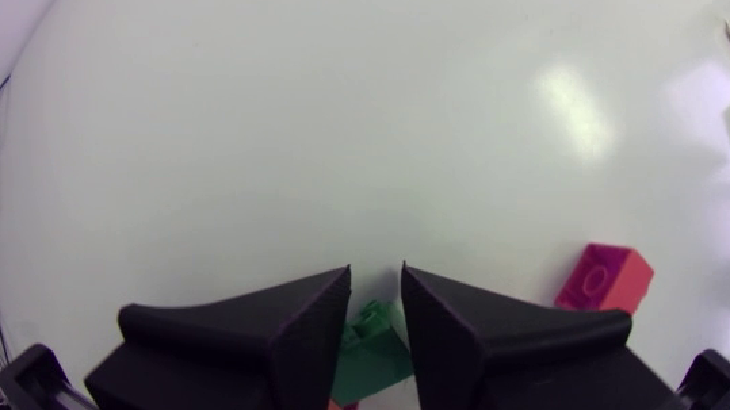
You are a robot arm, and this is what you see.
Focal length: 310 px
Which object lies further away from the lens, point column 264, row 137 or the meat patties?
I can't spot any meat patties.
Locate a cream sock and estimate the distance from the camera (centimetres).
I can't tell, because I don't see any cream sock.
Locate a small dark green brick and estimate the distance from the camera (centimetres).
column 367, row 357, 10 centimetres
